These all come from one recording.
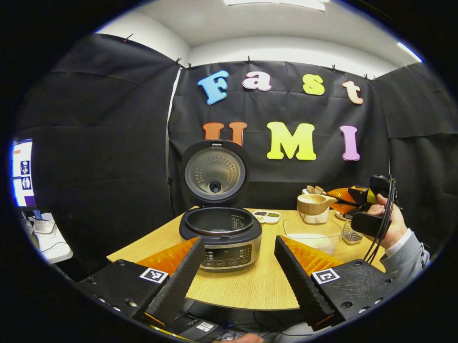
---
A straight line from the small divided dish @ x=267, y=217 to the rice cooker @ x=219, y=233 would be 44.4 cm long.
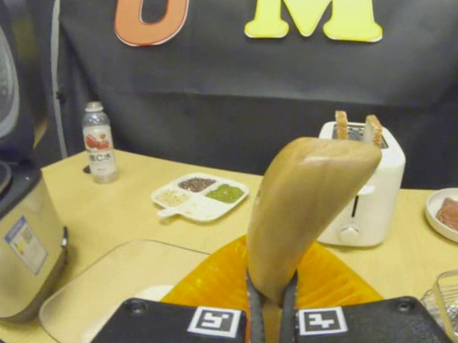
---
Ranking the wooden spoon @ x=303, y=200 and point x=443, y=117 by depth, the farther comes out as point x=443, y=117.
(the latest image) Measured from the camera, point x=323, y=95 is 61.5 cm away.
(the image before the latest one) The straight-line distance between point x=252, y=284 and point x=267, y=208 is 72.3 cm.
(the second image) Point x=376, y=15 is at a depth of 49.4 cm.
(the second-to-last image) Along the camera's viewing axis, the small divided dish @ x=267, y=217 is 70.5 cm out.
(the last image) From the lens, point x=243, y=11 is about 60.7 cm away.
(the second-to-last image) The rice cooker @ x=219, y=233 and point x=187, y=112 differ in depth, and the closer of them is the rice cooker @ x=219, y=233.
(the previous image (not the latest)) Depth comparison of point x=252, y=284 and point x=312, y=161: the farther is point x=312, y=161.
